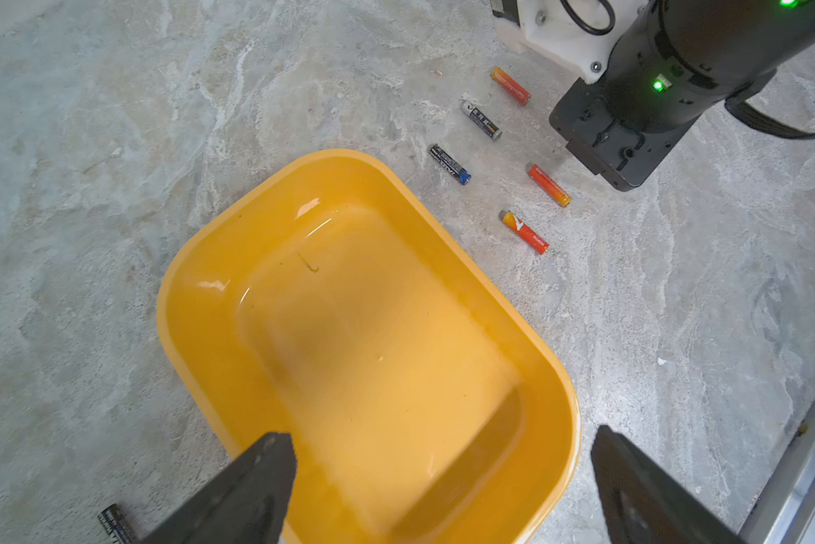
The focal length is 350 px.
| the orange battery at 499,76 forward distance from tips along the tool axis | 28.6 centimeters |
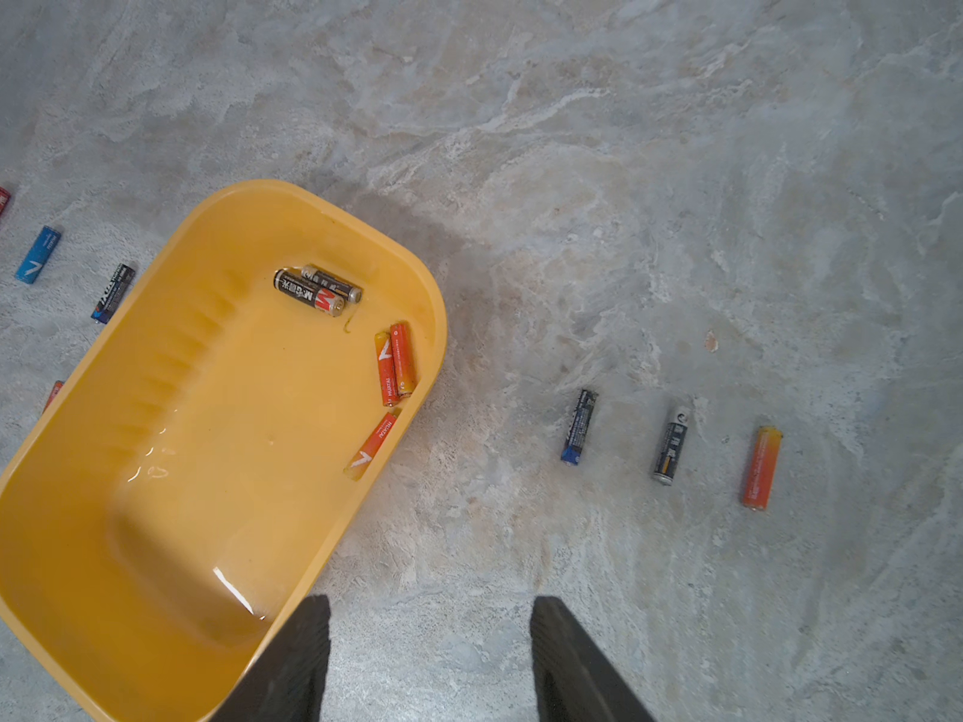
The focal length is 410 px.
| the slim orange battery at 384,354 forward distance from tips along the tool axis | 17.8 centimeters |
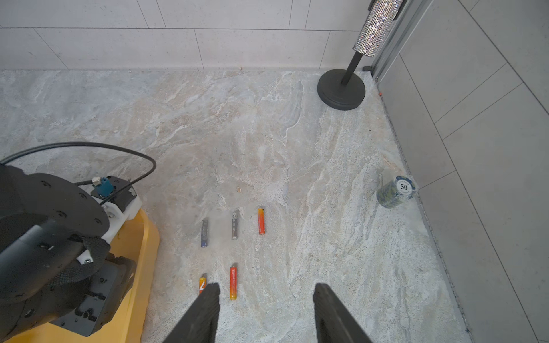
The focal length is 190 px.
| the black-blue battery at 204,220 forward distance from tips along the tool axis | 20.9 centimeters |
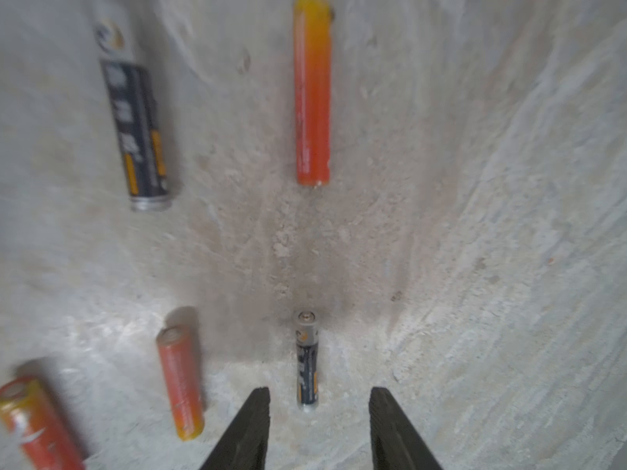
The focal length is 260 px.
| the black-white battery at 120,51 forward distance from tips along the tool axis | 0.9 centimeters |
